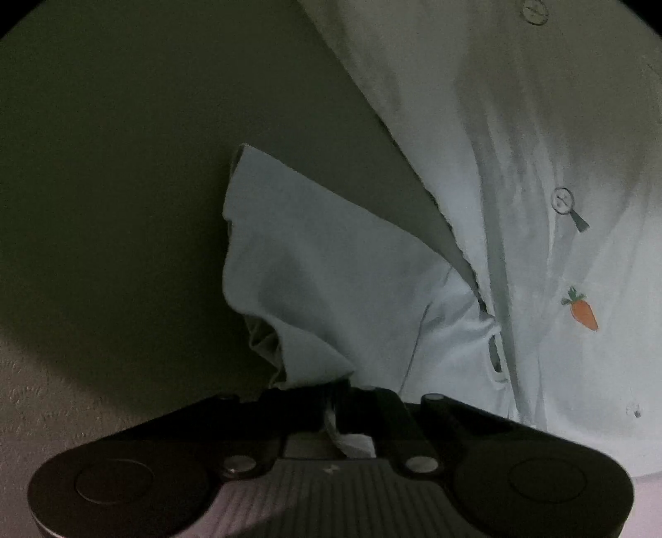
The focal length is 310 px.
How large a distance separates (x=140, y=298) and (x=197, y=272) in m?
0.033

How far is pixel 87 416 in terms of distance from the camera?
0.303ft

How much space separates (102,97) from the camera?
0.337ft

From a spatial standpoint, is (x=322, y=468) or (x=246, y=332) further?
(x=246, y=332)

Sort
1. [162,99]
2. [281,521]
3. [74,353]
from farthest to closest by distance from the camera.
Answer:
1. [162,99]
2. [74,353]
3. [281,521]

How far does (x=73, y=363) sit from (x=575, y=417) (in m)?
0.690

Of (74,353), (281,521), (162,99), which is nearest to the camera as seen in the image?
(281,521)

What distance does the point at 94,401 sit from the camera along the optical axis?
9.6 cm

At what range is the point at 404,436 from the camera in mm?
67

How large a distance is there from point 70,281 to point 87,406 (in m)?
0.054

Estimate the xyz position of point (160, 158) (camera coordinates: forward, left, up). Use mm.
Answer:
(131, 88, 66)

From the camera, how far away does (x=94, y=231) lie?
10.6 centimetres

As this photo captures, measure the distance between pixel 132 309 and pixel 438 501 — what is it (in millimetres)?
135

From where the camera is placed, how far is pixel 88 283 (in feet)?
0.338

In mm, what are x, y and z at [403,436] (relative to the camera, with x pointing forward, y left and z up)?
(67, -18, -37)

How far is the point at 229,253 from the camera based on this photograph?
0.144 meters

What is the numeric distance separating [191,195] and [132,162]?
3.8cm

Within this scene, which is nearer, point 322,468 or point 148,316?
point 322,468

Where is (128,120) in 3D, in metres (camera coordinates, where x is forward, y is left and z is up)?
(0.116, 0.105, 0.086)

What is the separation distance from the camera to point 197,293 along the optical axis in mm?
143

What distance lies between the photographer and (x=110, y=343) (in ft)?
0.353

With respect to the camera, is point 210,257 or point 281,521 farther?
point 210,257

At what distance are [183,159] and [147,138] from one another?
0.024m
